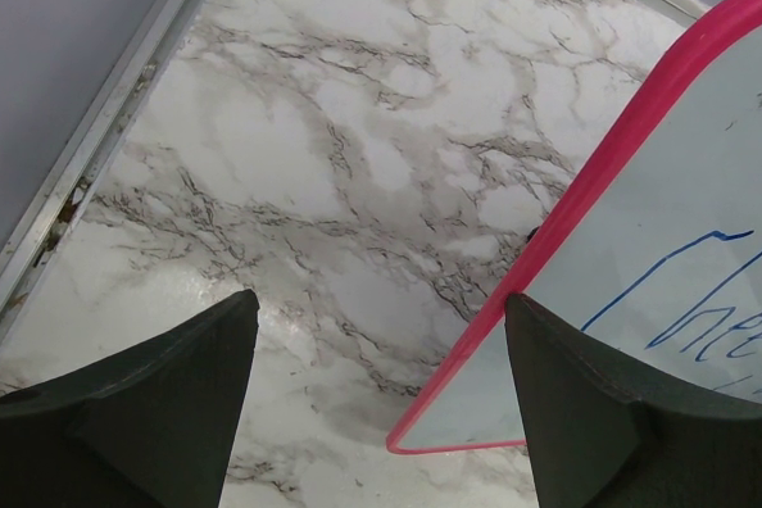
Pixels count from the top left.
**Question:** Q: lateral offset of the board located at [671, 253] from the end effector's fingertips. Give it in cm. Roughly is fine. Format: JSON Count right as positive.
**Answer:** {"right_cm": 8}

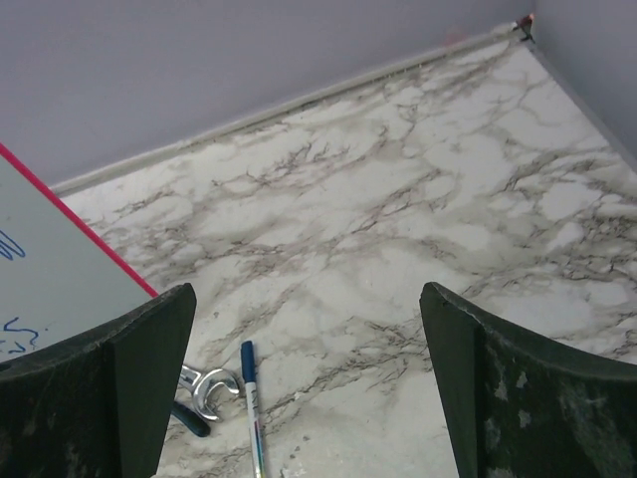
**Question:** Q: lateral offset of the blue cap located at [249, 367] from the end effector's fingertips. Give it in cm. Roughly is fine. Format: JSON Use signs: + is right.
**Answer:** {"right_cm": -7}

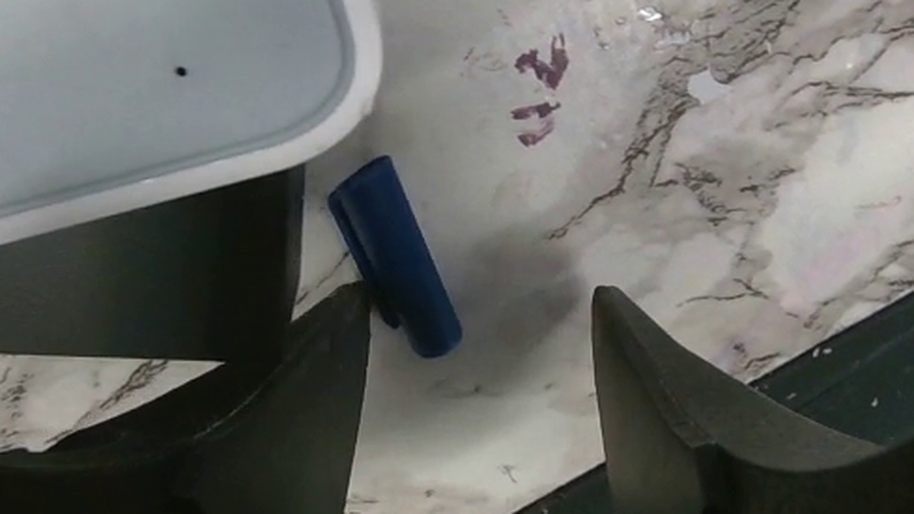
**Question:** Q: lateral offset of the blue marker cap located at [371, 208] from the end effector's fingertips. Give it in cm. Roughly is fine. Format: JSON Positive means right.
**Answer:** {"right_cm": -2}

